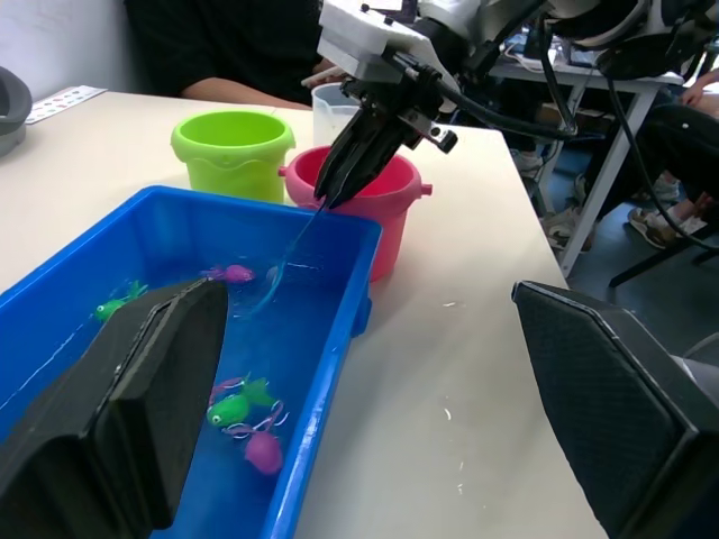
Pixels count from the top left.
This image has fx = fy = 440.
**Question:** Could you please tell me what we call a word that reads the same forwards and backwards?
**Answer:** A palindrome

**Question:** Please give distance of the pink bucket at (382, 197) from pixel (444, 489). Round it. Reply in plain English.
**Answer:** Estimated: 20 cm.

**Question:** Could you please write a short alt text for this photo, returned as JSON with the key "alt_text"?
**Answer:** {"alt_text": "A robot workspace with small toy sea creatures in a tray, buckets beside it and a second robot arm reaching in."}

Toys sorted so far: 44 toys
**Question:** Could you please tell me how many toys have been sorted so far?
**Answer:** So far, 44 toys have been sorted.

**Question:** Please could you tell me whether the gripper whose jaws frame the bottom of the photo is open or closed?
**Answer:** The gripper in the foreground is open, with its two jaws set wide apart.

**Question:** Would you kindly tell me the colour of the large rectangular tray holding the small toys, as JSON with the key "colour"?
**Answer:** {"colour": "blue"}

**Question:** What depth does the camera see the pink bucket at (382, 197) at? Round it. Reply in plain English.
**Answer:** 33 cm from the camera.

